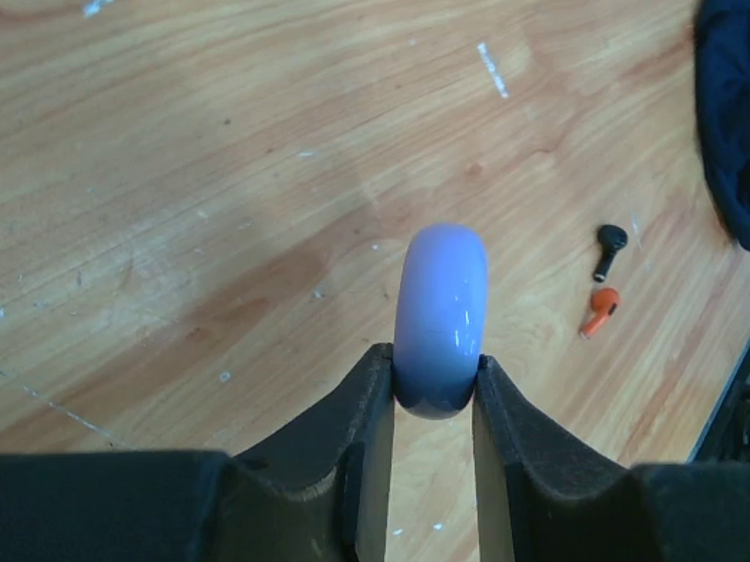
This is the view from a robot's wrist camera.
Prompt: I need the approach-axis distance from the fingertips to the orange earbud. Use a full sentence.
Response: To be level with the orange earbud, the gripper must still advance 4.2 inches.

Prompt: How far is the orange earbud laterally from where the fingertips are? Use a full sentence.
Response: Seen from the wrist camera, the orange earbud is offset from the fingertips by 3.5 inches right.

